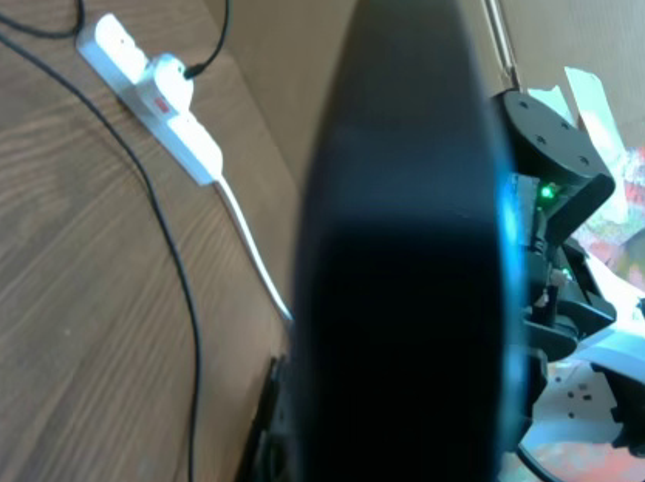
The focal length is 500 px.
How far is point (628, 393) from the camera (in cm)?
43.5
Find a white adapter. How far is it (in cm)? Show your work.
Pixel: (147, 82)
Endpoints: (96, 21), (221, 158)
Size in pixels = sqrt((221 - 96)^2 + (158 - 21)^2) = 185 px
True size ≈ 20.0 cm
Distance from the camera = focal length * true size / size in pixels = 500 * 20.0 / 185 = 54.1 cm
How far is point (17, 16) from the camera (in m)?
0.410
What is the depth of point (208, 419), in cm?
47.6
